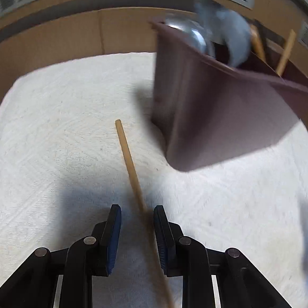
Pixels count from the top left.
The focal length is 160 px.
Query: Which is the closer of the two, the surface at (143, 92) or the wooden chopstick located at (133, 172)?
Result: The wooden chopstick located at (133, 172).
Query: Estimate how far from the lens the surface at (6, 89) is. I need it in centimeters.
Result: 24 centimeters.
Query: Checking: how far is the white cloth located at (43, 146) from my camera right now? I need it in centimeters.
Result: 14 centimeters.
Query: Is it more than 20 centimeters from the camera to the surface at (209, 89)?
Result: No.
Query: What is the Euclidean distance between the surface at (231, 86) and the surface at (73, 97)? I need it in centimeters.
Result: 18 centimeters.
